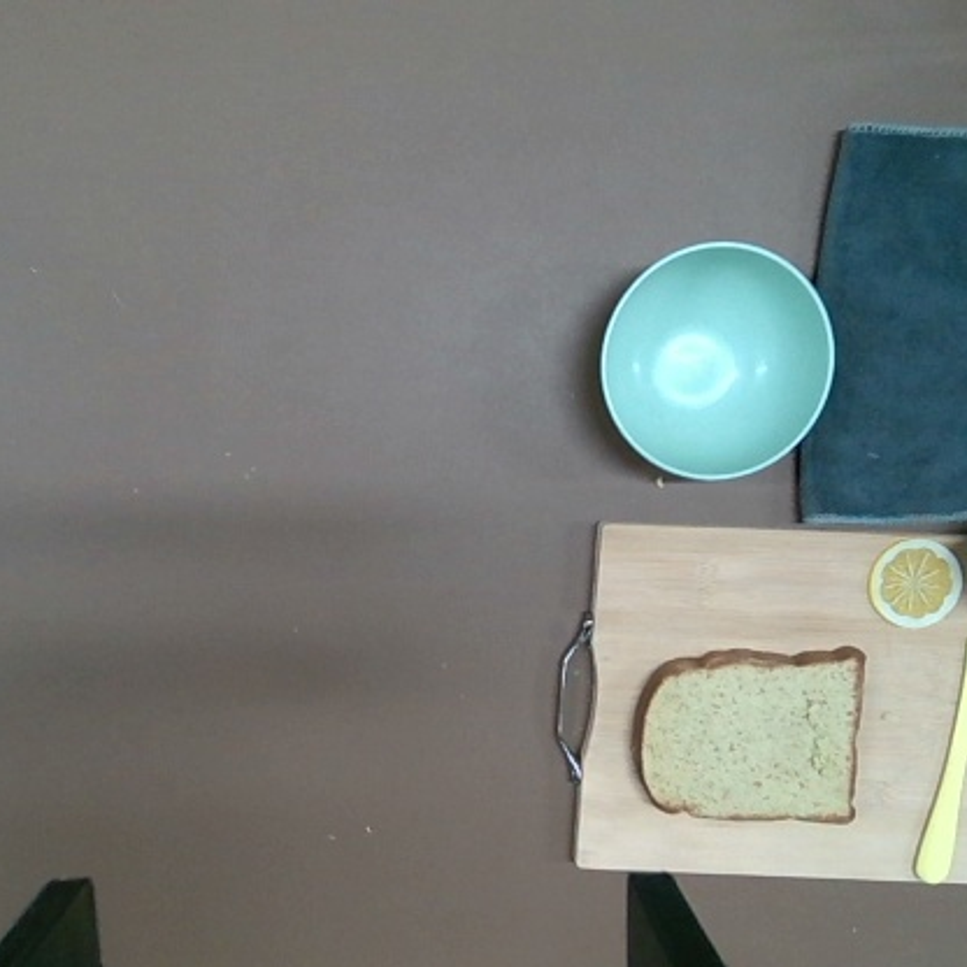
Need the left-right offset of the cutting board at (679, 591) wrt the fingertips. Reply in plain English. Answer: The off-center distance of the cutting board from the gripper centerline is 7.0 in to the right.
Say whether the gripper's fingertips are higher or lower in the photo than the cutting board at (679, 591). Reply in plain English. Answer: In the photo, the gripper's fingertips appear lower than the cutting board at (679, 591).
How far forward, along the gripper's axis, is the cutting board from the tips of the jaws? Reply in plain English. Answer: To be level with the cutting board, the gripper must still advance 16.2 in.
